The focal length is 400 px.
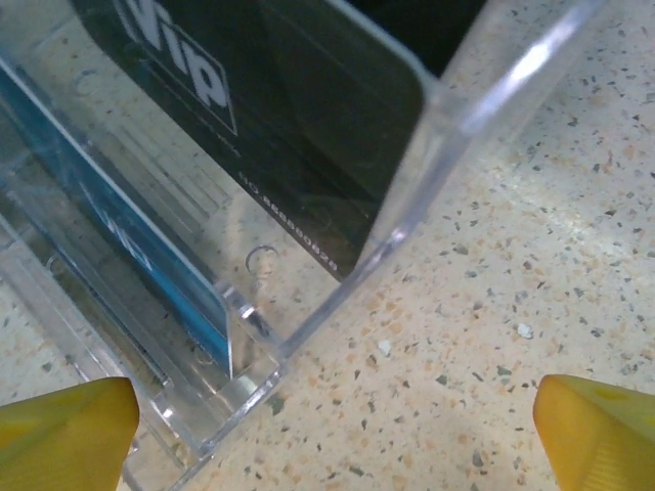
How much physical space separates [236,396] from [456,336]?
0.224 feet

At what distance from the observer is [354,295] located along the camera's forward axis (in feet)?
0.407

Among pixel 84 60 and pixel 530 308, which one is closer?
pixel 530 308

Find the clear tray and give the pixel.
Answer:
(435,122)

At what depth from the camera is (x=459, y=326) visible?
0.393ft

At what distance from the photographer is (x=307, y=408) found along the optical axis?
11.8cm

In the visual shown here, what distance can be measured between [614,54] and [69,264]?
0.199 metres

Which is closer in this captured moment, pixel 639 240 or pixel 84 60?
pixel 639 240

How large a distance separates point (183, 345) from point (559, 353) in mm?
113

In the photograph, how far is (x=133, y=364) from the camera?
12.4 centimetres

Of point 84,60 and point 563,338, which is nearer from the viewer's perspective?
point 563,338

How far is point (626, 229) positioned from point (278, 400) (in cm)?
11.9

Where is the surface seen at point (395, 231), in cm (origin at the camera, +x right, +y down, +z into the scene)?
(2.1, -0.6, 12.8)

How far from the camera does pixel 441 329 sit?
12.0cm

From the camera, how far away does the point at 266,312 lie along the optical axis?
0.409 feet

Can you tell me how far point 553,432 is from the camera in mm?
88

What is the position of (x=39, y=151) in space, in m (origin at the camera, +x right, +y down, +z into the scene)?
(-0.103, -0.035, 0.142)

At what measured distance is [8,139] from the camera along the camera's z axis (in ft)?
0.473
